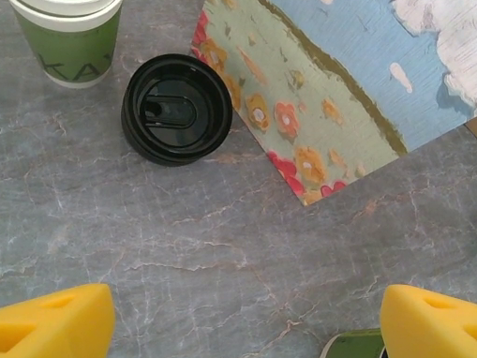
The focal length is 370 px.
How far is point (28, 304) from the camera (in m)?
0.078
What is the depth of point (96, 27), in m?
0.265
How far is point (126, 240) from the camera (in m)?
0.309
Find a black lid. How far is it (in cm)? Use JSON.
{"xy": [176, 107], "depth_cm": 31.6}
